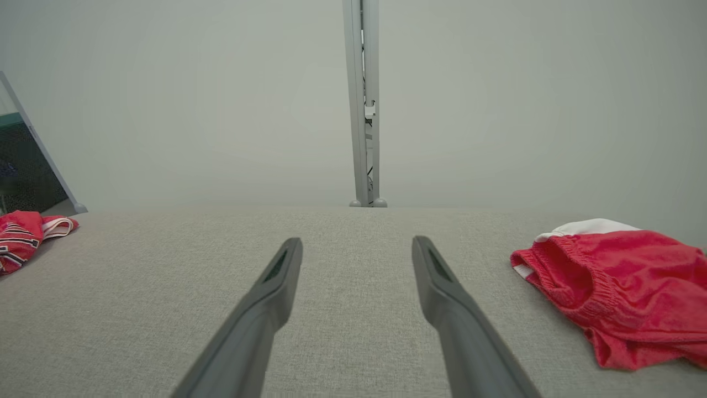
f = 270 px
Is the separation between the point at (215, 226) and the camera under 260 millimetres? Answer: no
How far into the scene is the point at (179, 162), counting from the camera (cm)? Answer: 78.1 centimetres
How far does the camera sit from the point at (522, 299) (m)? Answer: 0.269 metres
